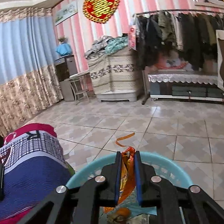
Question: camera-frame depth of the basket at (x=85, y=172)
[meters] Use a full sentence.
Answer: The camera is separated from the basket at (x=85, y=172) by 0.25 metres.

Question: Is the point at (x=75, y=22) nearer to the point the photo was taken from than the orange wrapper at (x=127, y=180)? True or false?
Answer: False.

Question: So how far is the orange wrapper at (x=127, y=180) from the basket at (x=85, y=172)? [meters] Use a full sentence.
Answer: From the orange wrapper at (x=127, y=180) to the basket at (x=85, y=172) it is 0.18 metres.

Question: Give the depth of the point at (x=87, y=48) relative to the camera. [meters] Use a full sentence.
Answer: From the lens, the point at (x=87, y=48) is about 2.39 metres away.

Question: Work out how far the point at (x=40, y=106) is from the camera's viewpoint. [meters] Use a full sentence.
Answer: The point at (x=40, y=106) appears at a camera distance of 2.54 metres.

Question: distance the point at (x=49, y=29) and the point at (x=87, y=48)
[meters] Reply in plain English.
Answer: Straight-line distance, the point at (x=49, y=29) to the point at (x=87, y=48): 1.27 metres.

